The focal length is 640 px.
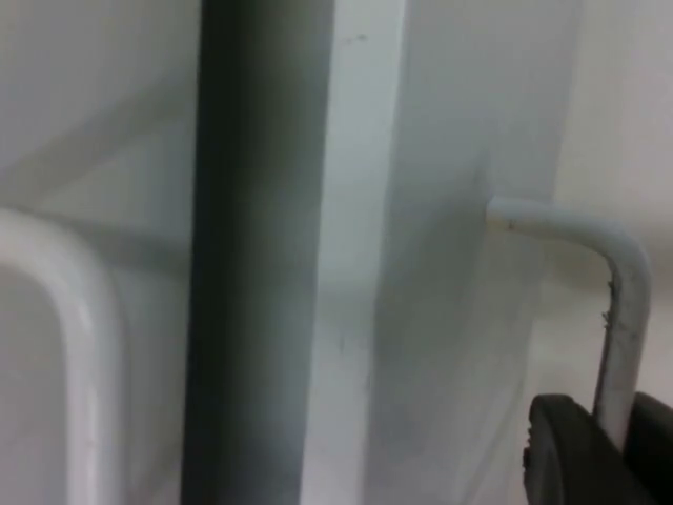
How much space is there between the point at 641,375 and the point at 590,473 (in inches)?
3.38

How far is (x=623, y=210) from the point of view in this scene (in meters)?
0.160

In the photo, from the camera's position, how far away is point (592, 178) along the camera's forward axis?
0.163m

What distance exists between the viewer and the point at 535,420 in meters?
0.114

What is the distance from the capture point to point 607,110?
6.23 inches

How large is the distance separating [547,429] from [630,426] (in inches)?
0.60

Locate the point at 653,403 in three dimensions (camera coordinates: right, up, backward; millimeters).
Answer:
(54, -24, -113)

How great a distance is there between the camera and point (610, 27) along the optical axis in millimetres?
156

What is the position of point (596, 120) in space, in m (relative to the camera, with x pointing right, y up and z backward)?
(0.063, 0.035, -0.160)

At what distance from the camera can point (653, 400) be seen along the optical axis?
0.114 m

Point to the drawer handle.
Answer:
[620,316]

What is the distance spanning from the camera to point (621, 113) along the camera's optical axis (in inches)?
6.15

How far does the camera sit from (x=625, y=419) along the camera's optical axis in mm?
105

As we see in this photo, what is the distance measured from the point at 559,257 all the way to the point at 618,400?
0.237 ft
